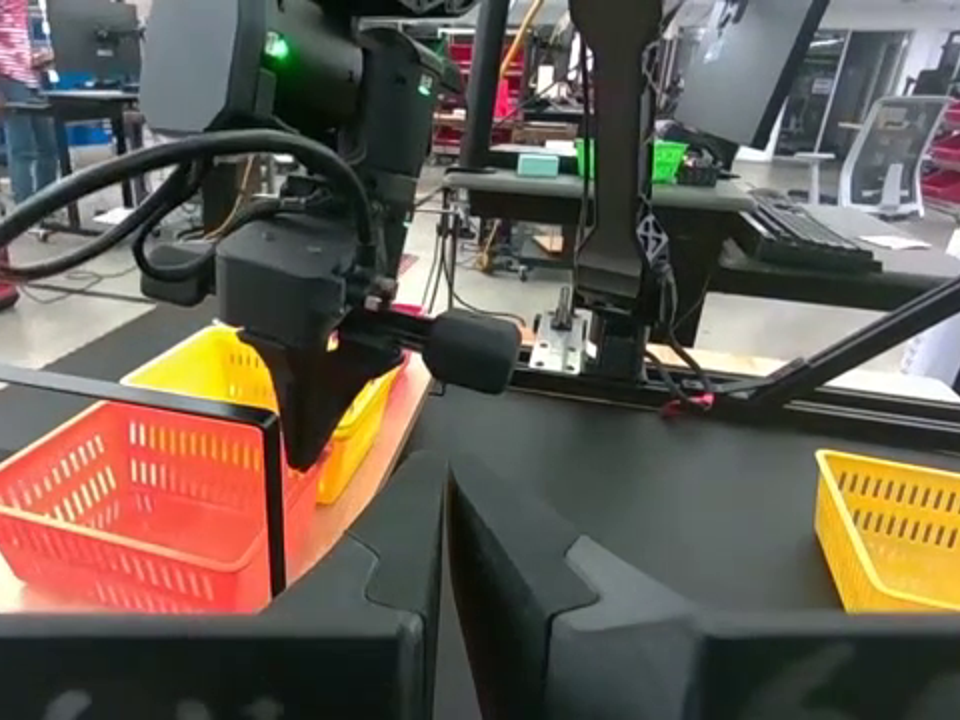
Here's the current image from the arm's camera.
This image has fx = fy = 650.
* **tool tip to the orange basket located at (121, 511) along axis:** 25.1 cm
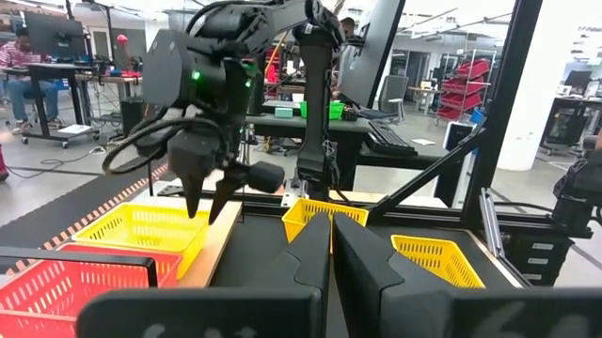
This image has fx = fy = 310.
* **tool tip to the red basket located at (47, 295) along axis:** 18.0 cm
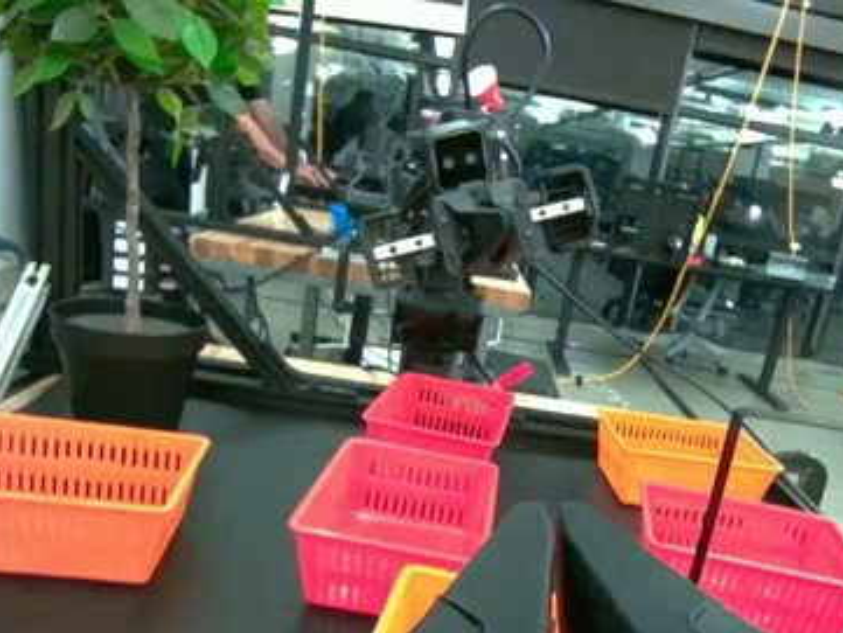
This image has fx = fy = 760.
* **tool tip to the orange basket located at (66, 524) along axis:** 27.0 cm
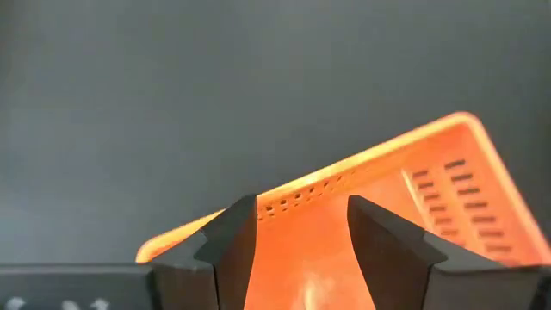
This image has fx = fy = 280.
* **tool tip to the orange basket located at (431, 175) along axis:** 5.2 cm
